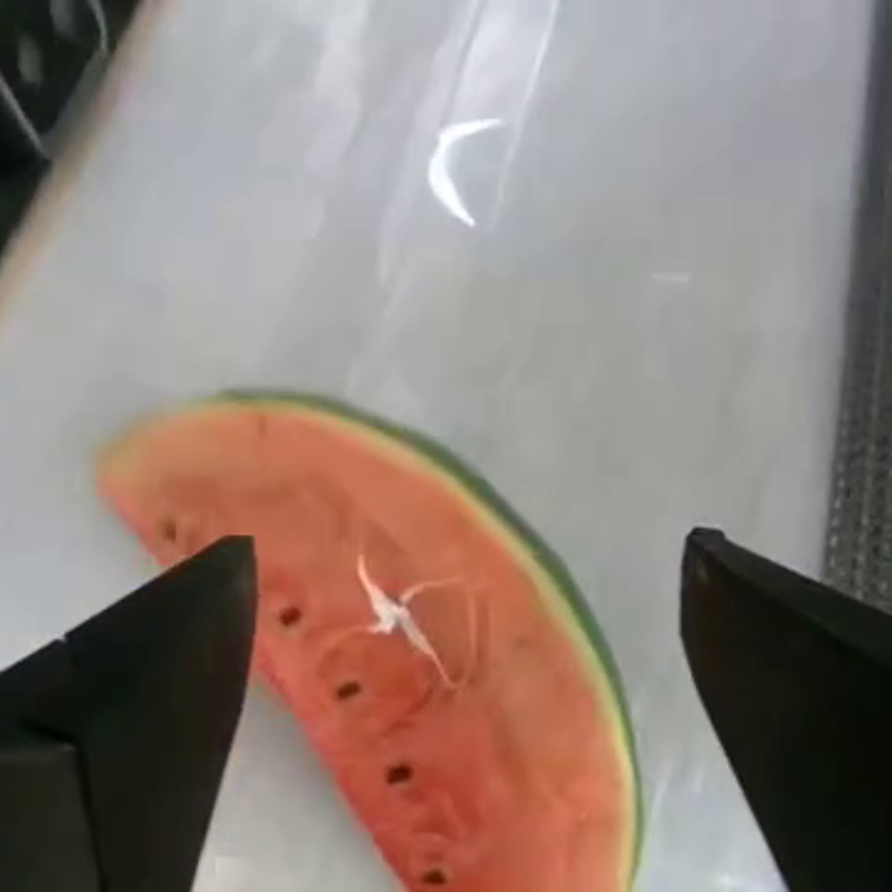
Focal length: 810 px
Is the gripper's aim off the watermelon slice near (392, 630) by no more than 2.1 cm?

No.

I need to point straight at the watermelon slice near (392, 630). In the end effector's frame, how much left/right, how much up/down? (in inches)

Left by 0.5 in, down by 1.5 in.

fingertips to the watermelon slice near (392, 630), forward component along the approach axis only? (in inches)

1.8 in.

